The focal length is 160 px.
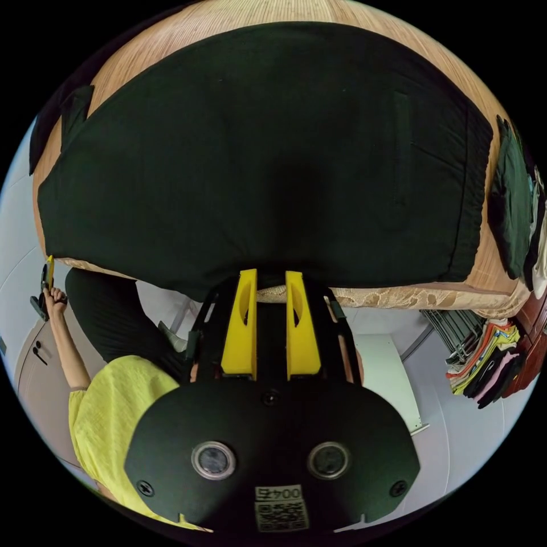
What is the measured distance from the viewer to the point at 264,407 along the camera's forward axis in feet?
0.139
